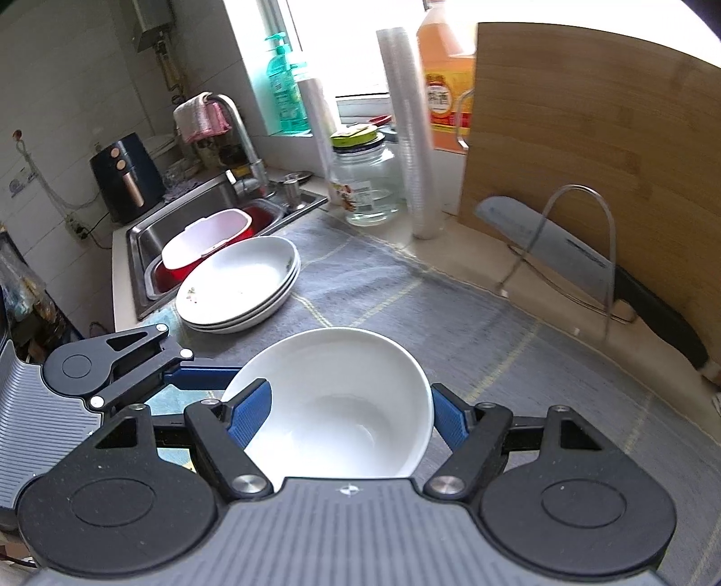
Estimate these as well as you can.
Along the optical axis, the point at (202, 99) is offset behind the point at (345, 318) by 0.22 metres.
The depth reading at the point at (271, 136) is 0.83 metres.
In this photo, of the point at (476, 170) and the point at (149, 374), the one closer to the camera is the point at (149, 374).
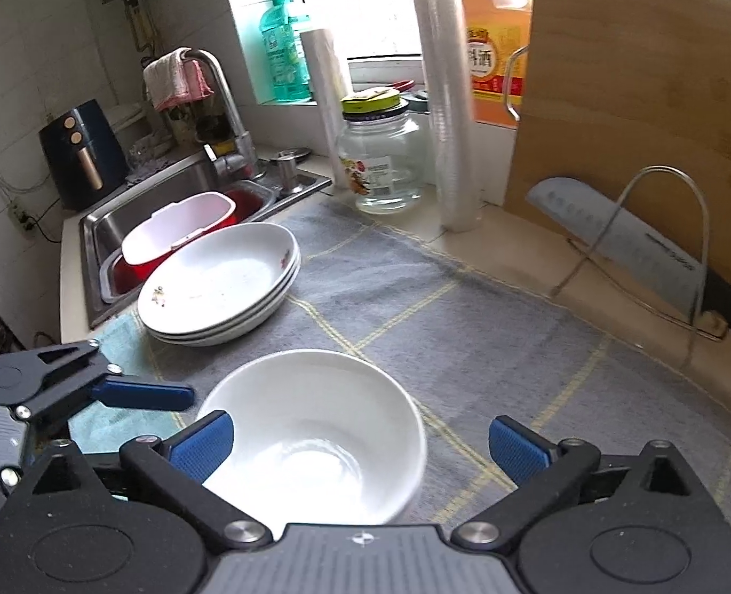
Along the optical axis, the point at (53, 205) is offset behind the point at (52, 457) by 1.27 metres.
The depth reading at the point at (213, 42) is 0.80 metres.
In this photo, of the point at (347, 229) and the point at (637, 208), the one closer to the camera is the point at (637, 208).
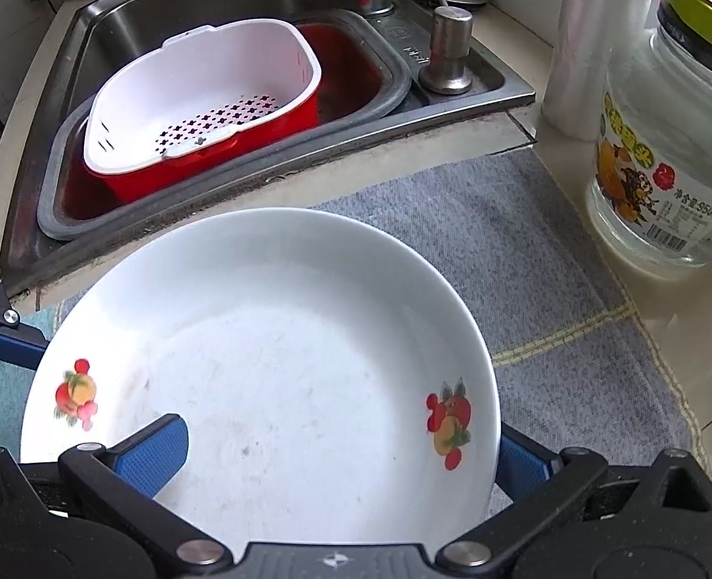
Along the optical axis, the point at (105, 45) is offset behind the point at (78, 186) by 0.23 metres.
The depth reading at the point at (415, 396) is 0.15 metres.
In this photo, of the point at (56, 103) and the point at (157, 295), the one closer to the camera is the point at (157, 295).
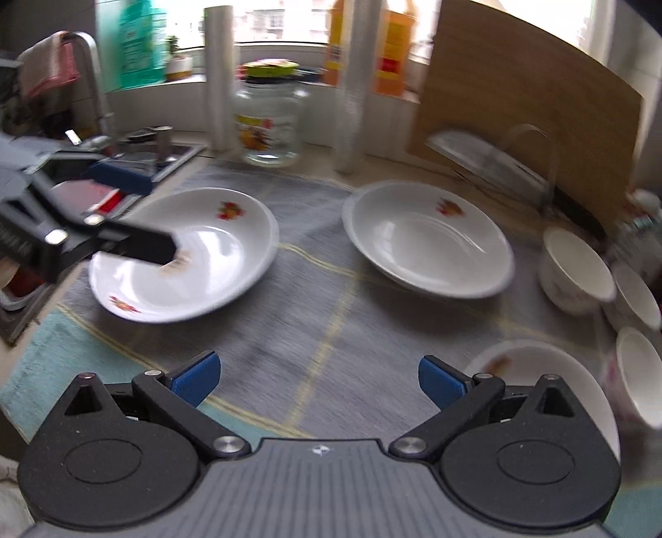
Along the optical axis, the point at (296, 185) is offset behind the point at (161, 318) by 0.18 metres.
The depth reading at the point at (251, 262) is 0.28 metres.
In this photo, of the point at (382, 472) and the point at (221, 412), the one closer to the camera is the point at (382, 472).
